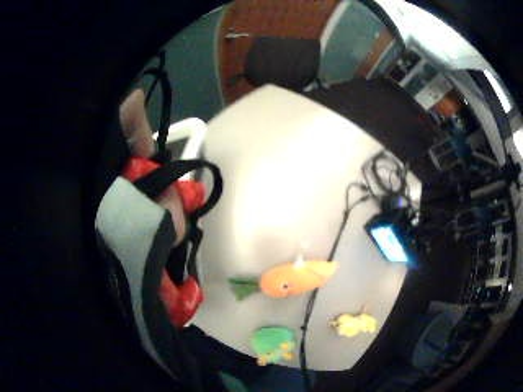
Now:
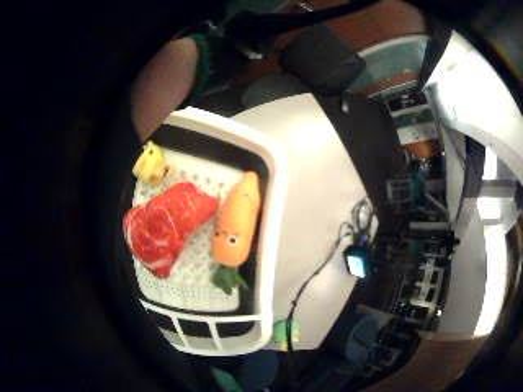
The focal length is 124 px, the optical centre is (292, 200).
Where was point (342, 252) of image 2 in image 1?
[363, 226]
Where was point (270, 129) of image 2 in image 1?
[233, 124]
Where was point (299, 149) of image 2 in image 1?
[264, 127]
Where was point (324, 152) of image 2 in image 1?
[296, 120]
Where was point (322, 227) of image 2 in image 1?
[314, 196]
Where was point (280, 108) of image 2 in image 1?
[241, 106]
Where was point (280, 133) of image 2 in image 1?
[242, 123]
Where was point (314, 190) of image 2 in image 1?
[290, 156]
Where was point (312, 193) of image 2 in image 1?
[288, 160]
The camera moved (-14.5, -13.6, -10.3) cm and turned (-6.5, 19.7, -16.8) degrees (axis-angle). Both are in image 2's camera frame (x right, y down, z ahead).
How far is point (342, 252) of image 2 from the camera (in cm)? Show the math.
Same point in image 1: (363, 226)
Lens distortion: too large to triangulate
Estimated depth ≈ 45.1 cm
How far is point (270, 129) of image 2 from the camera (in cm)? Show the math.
Same point in image 1: (233, 124)
Lens distortion: too large to triangulate
Estimated depth ≈ 34.4 cm
